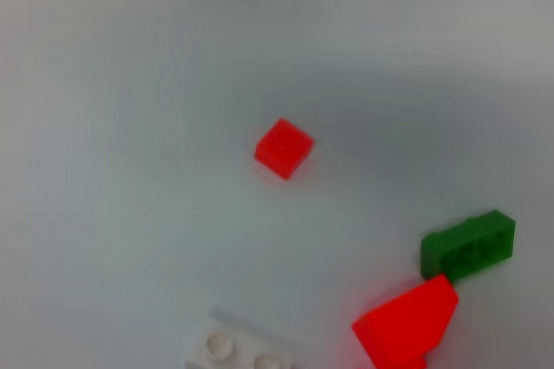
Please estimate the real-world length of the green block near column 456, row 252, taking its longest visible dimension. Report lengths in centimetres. Around 3.4 centimeters.
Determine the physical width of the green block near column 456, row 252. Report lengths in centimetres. Around 1.7 centimeters.
